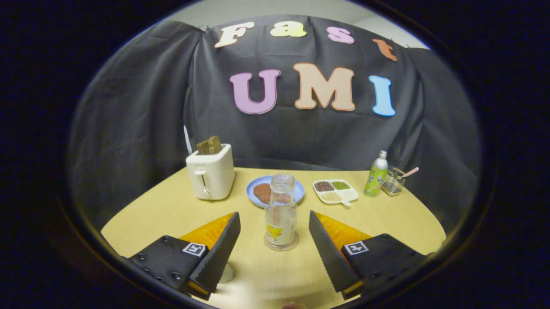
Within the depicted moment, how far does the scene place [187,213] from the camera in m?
0.332

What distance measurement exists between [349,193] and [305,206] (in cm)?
17.9

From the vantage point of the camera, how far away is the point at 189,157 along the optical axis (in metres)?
0.375

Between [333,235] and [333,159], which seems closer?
[333,235]

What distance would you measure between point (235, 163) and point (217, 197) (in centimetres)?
47.4

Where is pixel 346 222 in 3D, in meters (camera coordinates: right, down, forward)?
(0.194, 0.202, 0.325)

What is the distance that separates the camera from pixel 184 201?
0.393 m

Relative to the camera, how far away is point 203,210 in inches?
14.29

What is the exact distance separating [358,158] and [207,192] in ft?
2.622

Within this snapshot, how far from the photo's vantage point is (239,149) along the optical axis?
2.716 ft

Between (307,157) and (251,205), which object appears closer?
(251,205)

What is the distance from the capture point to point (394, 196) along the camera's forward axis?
1.358 ft

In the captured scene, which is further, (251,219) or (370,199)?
(370,199)

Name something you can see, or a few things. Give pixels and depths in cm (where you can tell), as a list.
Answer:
- wire basket (393,182)
- round coaster (281,247): 24.5 cm
- white toaster (210,174): 38.1 cm
- blue plate (296,193)
- green can (376,175): 39.7 cm
- wooden table (386,223): 28.7 cm

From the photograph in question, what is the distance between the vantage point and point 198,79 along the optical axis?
667 millimetres

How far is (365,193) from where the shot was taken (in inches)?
17.74

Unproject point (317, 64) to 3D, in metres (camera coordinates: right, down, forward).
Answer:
(0.220, -0.609, 0.582)

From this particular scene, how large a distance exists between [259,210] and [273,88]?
0.680 metres
